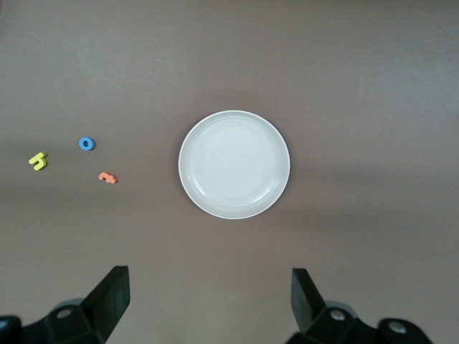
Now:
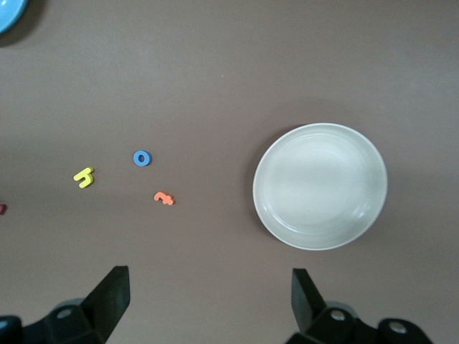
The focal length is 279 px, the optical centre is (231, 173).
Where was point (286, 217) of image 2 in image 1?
[210, 192]
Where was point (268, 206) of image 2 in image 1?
[193, 182]
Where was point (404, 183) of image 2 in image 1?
[307, 161]
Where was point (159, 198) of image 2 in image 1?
[103, 178]
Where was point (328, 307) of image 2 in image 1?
on the gripper
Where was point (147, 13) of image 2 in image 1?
[83, 20]
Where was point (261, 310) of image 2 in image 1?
[196, 274]
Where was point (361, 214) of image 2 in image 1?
[272, 189]
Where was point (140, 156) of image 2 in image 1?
[85, 142]
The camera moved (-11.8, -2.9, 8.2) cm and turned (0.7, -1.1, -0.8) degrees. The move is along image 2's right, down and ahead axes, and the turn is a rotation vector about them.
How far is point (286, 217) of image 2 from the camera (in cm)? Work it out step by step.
Same point in image 1: (210, 192)
Lens distortion: small
Without the rotation = (210, 192) rotated by (-0.7, 1.1, 0.8) degrees = (215, 195)
Parallax in x = 215 − 286 = -71 px
Pixels from centre = 215 − 231 = -16 px
Depth = (focal length × move right − pixels from centre × move ahead) ÷ parallax = (279 × (-11.8) − (-16) × 8.2) ÷ (-71) = (-3292.2 − (-131.2)) ÷ (-71) = -3161 ÷ (-71) = 44.5 cm
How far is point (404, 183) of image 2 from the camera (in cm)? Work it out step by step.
Same point in image 1: (307, 161)
Lens distortion: small
Without the rotation = (307, 161) rotated by (-0.7, 1.1, 0.8) degrees = (313, 165)
Parallax in x = 313 − 404 = -91 px
Pixels from centre = 313 − 231 = 82 px
Depth = (focal length × move right − pixels from centre × move ahead) ÷ parallax = (279 × (-11.8) − 82 × 8.2) ÷ (-91) = (-3292.2 − 672.4) ÷ (-91) = -3964.6 ÷ (-91) = 43.6 cm
